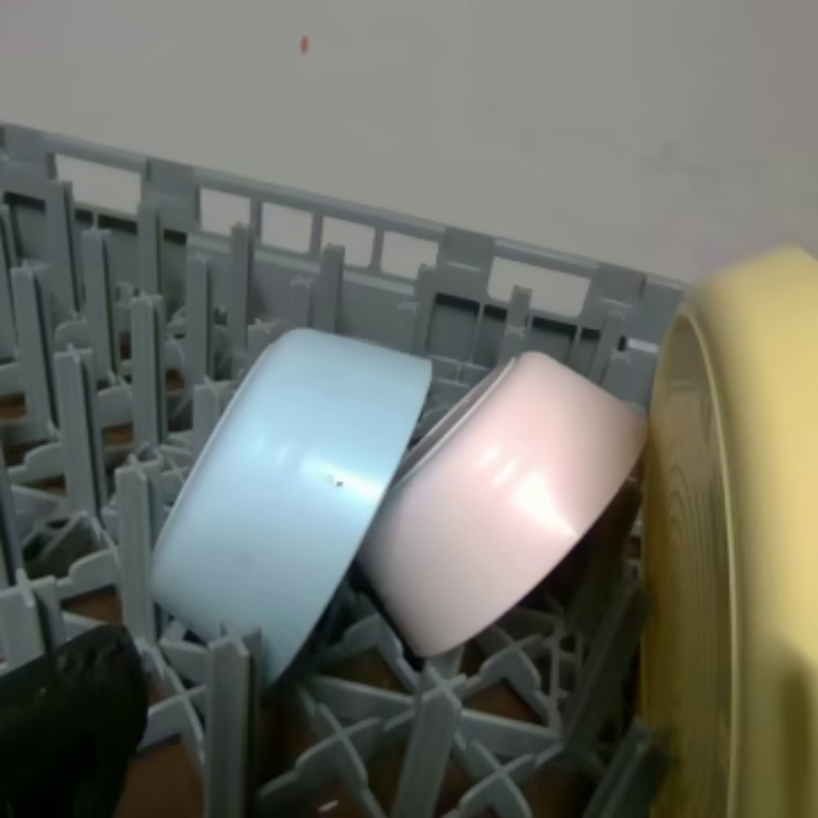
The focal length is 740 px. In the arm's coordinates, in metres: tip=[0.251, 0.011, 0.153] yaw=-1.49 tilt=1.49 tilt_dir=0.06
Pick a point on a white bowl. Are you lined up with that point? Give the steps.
White bowl: pixel (510, 478)
Going straight down, the gripper lands: below the picture
Gap right in the picture ≈ 0.022 m
Gap up in the picture ≈ 0.122 m
Picture right, in the arm's axes = (cos(yaw), sin(yaw)) = (cos(-1.49), sin(-1.49)) = (0.081, -0.997)
Picture up, in the arm's axes = (-sin(yaw), cos(yaw)) = (0.997, 0.081)
Move = gap right × picture right + gap up × picture up = 0.022 × (0.081, -0.997) + 0.122 × (0.997, 0.081) = (0.123, -0.012) m
New position = tip + move = (0.251, 0.011) + (0.123, -0.012) = (0.374, -0.001) m
Distance to move = √(0.123² + (-0.012)²) = 0.124 m
Lined up (within 0.02 m)? 0.124 ≥ 0.02, so no
